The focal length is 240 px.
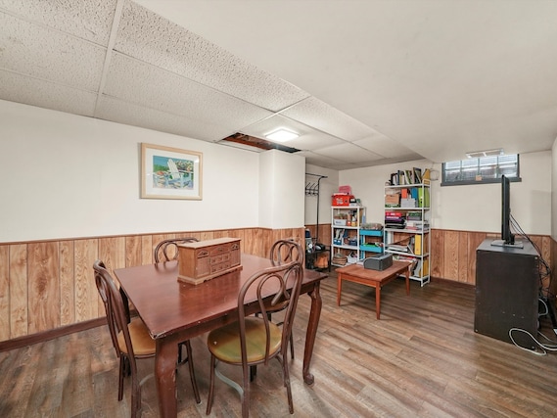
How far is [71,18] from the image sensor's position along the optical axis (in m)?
1.17

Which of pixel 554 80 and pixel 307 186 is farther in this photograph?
pixel 307 186

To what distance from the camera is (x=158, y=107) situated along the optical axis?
2.20 metres

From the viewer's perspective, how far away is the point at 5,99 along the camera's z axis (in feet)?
6.54

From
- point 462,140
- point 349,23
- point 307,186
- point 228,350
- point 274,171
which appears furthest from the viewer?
point 307,186

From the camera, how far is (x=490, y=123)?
7.86 ft

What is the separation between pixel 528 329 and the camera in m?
2.34

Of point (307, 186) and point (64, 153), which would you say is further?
point (307, 186)

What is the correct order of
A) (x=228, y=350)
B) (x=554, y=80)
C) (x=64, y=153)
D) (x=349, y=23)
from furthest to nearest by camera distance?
(x=64, y=153), (x=554, y=80), (x=228, y=350), (x=349, y=23)

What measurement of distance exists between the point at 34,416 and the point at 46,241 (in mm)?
1477

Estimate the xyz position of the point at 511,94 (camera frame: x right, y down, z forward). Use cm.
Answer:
(168, -83, 182)

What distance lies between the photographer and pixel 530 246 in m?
2.89

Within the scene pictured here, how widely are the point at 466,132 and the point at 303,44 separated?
231 centimetres

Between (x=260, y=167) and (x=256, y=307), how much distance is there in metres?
2.95

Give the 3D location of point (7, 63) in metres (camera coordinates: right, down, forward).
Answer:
(-1.84, -0.99, 1.51)

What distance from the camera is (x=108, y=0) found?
3.53ft

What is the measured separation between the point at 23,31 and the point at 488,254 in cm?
403

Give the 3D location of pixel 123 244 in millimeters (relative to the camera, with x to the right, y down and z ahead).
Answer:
(-1791, 407, 2643)

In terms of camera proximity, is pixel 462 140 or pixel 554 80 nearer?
pixel 554 80

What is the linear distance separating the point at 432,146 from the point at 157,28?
3284 mm

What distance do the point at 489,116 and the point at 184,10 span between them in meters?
2.56

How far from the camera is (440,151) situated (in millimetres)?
3436

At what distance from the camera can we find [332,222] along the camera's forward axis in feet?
17.4
